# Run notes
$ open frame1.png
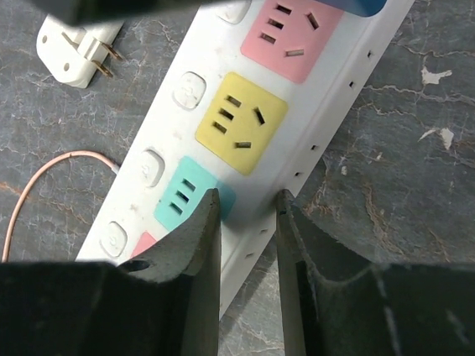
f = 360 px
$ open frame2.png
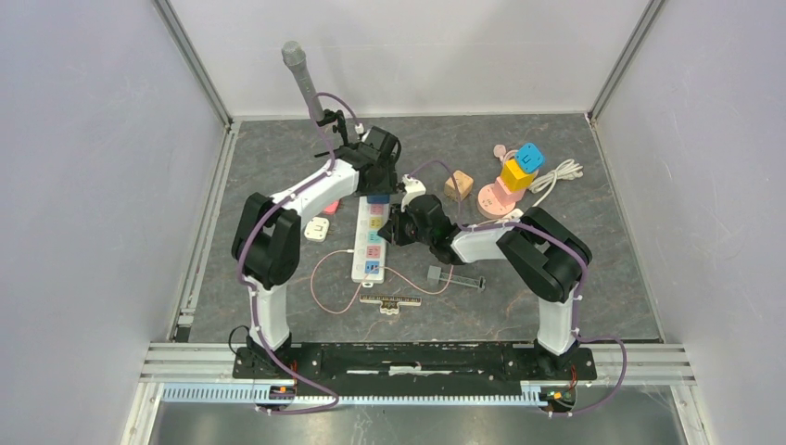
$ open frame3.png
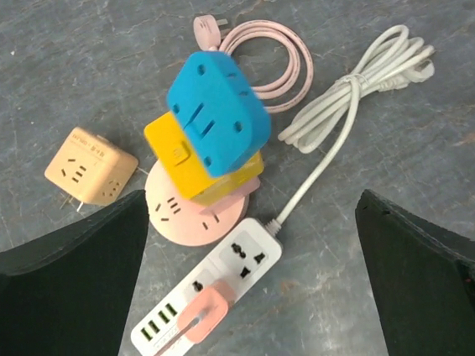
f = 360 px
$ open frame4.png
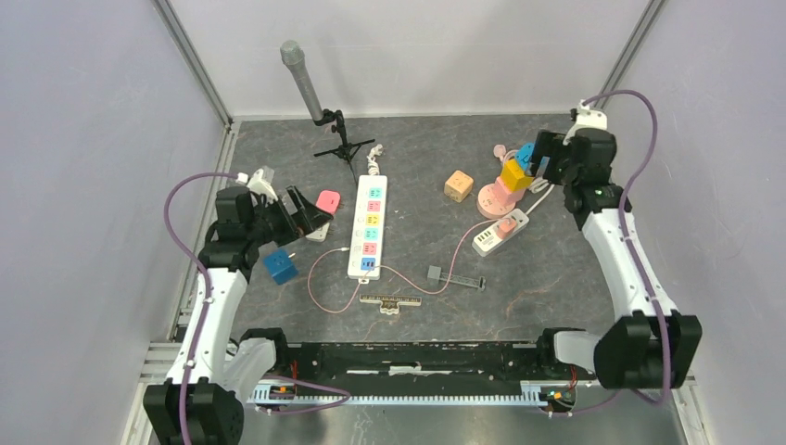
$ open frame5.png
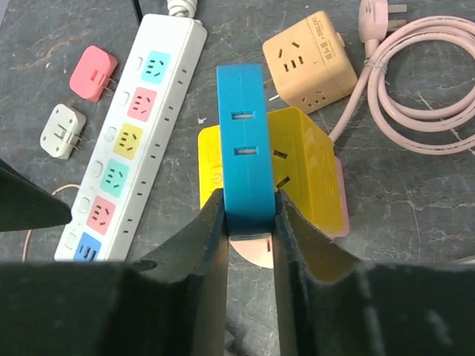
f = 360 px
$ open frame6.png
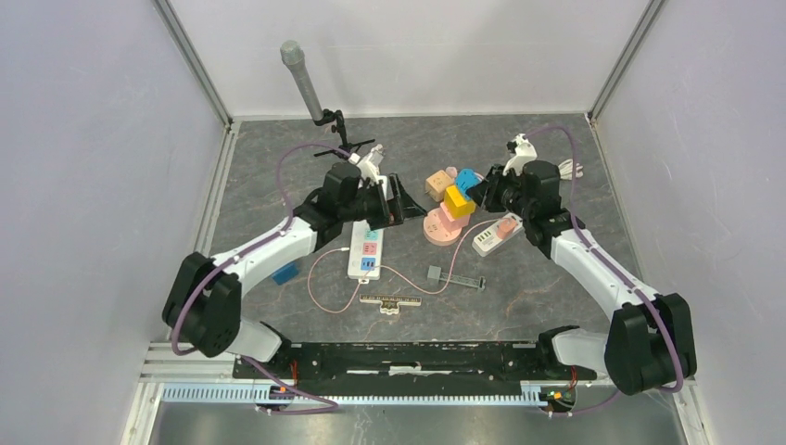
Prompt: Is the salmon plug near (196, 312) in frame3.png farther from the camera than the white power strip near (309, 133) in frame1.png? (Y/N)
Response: Y

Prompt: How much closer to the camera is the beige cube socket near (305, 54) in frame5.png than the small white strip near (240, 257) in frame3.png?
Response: 5.6 cm

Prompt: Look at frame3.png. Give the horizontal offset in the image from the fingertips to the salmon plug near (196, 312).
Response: Left 4.5 cm

